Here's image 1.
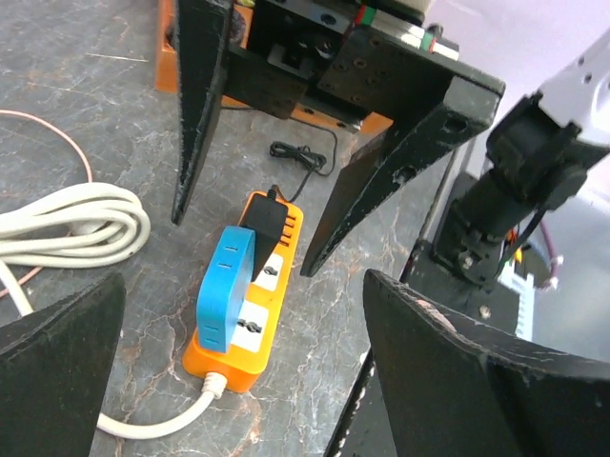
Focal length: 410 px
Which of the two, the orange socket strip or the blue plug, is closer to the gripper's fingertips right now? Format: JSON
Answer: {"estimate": "blue plug"}
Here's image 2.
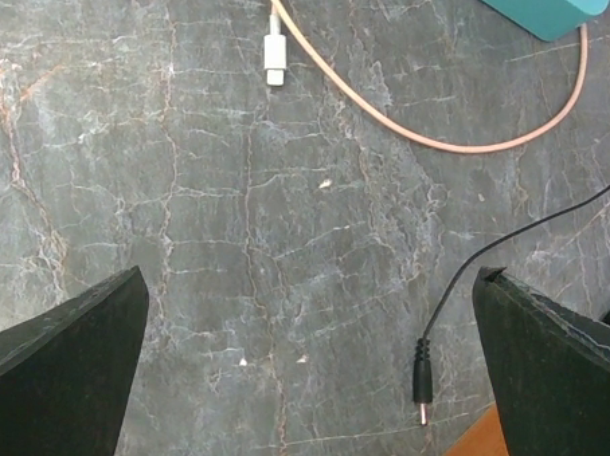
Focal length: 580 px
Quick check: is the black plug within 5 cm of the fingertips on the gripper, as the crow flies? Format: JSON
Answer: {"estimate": false}
